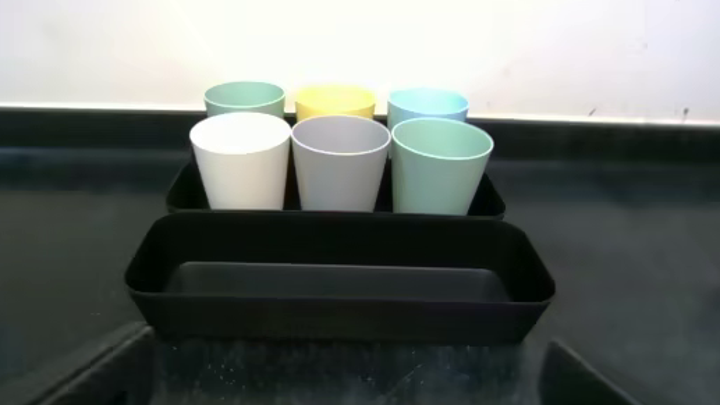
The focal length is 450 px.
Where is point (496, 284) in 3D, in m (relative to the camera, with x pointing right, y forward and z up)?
(0.099, 0.337, -0.061)

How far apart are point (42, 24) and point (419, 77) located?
0.388m

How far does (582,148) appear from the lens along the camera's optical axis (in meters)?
0.520

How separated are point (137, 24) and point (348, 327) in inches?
14.63

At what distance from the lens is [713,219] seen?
0.465 m

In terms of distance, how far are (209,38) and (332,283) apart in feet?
0.936

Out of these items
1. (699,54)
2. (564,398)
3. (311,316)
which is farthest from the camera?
(699,54)

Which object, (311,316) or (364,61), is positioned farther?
(364,61)

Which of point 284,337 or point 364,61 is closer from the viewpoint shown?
point 284,337

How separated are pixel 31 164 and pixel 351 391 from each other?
17.16 inches

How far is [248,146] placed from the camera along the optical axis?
362 mm

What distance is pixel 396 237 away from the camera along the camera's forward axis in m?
0.329

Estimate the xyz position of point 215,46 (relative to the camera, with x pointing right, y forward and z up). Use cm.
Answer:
(-14.7, 45.2, 15.8)

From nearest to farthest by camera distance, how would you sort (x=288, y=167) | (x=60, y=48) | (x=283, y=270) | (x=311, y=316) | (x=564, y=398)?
(x=564, y=398) < (x=311, y=316) < (x=283, y=270) < (x=288, y=167) < (x=60, y=48)

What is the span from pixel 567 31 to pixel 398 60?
169 mm

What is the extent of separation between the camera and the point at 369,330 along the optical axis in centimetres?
27.5

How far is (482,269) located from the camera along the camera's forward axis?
0.346 meters

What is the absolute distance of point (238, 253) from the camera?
33.2cm

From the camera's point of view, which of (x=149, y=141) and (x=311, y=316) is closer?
(x=311, y=316)

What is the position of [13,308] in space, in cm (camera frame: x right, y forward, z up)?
(-23.8, 28.7, -7.2)

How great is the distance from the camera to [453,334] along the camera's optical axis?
10.99 inches

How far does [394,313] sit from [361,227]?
7.8cm

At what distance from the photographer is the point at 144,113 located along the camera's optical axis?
0.481 meters
